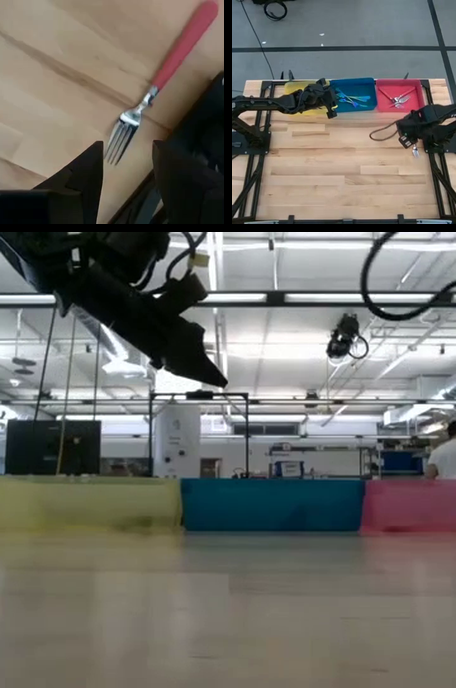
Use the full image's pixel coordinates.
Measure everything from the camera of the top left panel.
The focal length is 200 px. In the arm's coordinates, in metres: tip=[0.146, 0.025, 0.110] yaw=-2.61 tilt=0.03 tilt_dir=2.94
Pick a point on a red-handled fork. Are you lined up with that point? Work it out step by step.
Red-handled fork: at (168, 66)
Where the gripper would land: (118, 89)
Error right in the picture ≈ 0.051 m
Error up in the picture ≈ 0.024 m
Picture right, in the arm's axes = (cos(yaw), sin(yaw)) = (cos(-2.61), sin(-2.61)) = (-0.862, -0.507)
Picture up, in the arm's axes = (-sin(yaw), cos(yaw)) = (0.507, -0.862)
Move = error right · picture right + error up · picture up = 0.051 · (-0.862, -0.507) + 0.024 · (0.507, -0.862) = (-0.032, -0.047) m
Target = tip + move = (0.146, 0.025) + (-0.032, -0.047) = (0.114, -0.022) m
Length of the move = √((-0.032)² + (-0.047)²) = 0.057 m
Lined up (within 0.02 m)? 0.057 ≥ 0.02, so no
